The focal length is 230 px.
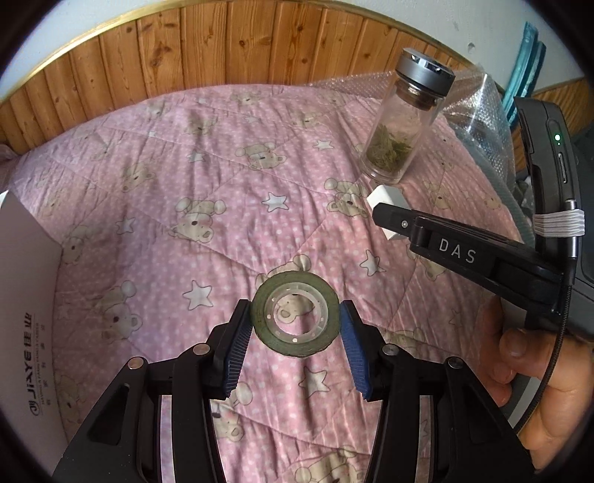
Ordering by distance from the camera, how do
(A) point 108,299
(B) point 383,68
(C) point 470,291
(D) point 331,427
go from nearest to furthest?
(D) point 331,427
(A) point 108,299
(C) point 470,291
(B) point 383,68

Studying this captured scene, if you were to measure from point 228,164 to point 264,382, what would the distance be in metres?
0.250

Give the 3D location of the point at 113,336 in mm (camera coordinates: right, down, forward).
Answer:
(-170, 85, 153)

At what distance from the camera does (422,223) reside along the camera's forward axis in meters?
0.099

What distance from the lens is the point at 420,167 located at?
0.336 m

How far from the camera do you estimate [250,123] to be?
0.327 m

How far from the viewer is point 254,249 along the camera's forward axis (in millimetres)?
221

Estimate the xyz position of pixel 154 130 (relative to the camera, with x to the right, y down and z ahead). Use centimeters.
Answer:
(-23.5, -19.5, 30.0)

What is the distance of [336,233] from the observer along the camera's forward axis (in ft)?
0.790

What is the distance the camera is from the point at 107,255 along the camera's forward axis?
19.0 cm

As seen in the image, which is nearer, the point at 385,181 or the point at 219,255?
the point at 219,255

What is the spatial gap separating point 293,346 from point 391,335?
13.2 centimetres

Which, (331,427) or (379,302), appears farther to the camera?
(379,302)

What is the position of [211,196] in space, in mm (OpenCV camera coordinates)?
(-94, -57, 246)

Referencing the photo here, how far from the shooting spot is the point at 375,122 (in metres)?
0.264

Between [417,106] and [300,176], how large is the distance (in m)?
0.172

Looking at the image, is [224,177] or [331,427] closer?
[331,427]

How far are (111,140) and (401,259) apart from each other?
0.497 m

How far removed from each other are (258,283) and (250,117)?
283 millimetres

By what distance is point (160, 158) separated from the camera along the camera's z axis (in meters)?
0.267

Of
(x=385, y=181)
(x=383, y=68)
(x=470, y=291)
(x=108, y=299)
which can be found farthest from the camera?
(x=383, y=68)

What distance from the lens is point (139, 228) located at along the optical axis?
211 mm

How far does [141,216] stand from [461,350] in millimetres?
396
